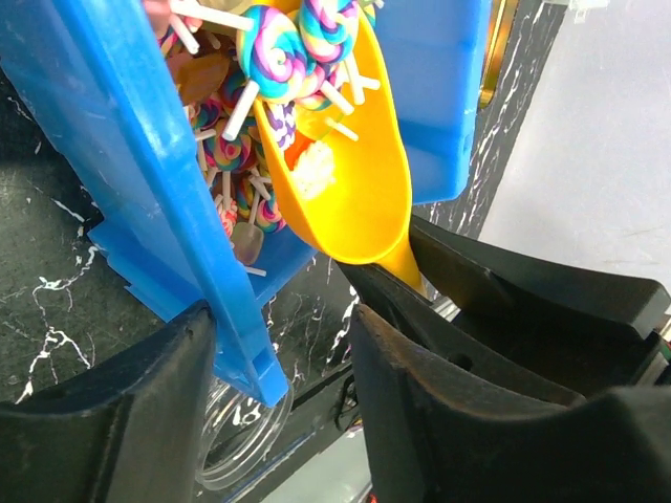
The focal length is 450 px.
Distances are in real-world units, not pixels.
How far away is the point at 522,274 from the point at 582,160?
59.1 cm

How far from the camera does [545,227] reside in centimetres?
74.4

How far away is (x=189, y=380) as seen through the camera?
10.3 cm

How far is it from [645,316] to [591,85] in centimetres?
61.6

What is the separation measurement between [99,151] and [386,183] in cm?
12.2

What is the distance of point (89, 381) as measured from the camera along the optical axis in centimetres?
7.6

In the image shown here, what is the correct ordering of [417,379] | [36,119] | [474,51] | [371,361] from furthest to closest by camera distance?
[474,51] → [36,119] → [371,361] → [417,379]

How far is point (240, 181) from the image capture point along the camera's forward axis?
226 mm

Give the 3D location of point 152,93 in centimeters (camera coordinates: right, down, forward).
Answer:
(-3.3, -2.9, 7.9)

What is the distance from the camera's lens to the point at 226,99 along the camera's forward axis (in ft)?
0.521

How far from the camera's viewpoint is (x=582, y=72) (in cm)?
67.4

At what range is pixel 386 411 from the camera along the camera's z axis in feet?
0.298

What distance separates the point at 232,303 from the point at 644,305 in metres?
0.143

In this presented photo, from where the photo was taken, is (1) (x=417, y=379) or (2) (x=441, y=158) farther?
(2) (x=441, y=158)

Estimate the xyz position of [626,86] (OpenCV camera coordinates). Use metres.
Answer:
(0.389, -0.222, 0.651)

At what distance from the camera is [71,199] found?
0.614ft

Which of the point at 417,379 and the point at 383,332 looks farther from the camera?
the point at 383,332

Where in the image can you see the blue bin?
[134,177]
